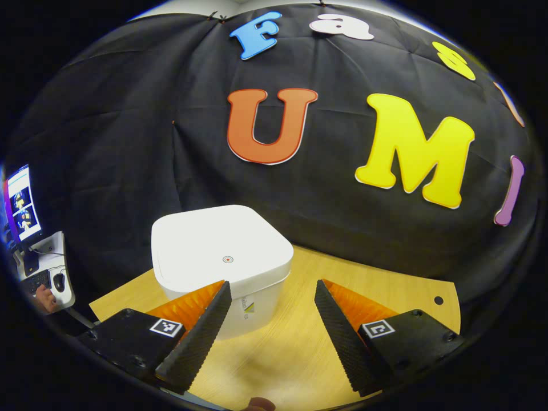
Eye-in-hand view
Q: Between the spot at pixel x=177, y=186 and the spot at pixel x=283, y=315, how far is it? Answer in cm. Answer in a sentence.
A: A string stretched from the spot at pixel x=283, y=315 to the spot at pixel x=177, y=186 would measure 71.4 cm.
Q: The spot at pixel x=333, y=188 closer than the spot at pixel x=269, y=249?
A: no
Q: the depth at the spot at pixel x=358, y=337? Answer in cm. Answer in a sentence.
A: From the viewpoint of this photo, the spot at pixel x=358, y=337 is 5.8 cm away.
